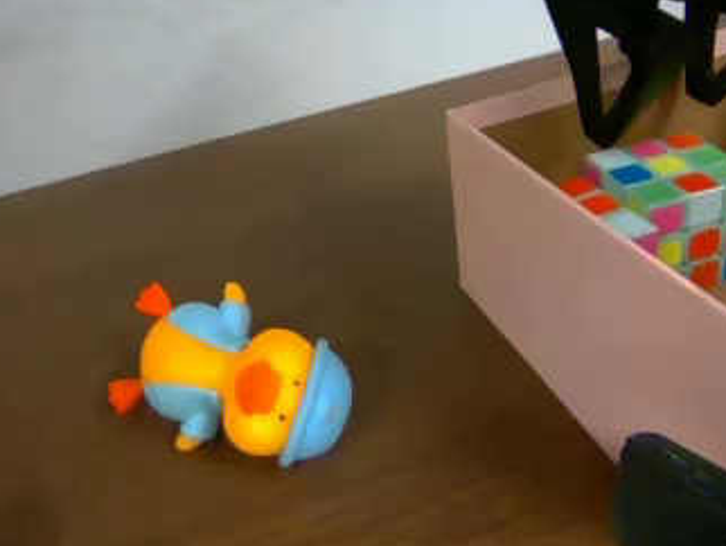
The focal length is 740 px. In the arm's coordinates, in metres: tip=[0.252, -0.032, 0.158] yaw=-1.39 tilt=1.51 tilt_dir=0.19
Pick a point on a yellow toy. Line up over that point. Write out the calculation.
Yellow toy: pixel (262, 384)
Where the gripper would land: below the image
Gap right in the image ≈ -0.028 m
Gap up in the image ≈ 0.154 m
Image right, in the arm's axes = (cos(yaw), sin(yaw)) = (cos(-1.39), sin(-1.39)) = (0.180, -0.984)
Image up, in the arm's axes = (-sin(yaw), cos(yaw)) = (0.984, 0.180)
Move = gap right × image right + gap up × image up = -0.028 × (0.180, -0.984) + 0.154 × (0.984, 0.180) = (0.146, 0.055) m
New position = tip + move = (0.252, -0.032) + (0.146, 0.055) = (0.398, 0.023) m
Distance to move = √(0.146² + 0.055²) = 0.156 m
Already lined up (within 0.02 m)? 0.156 ≥ 0.02, so no
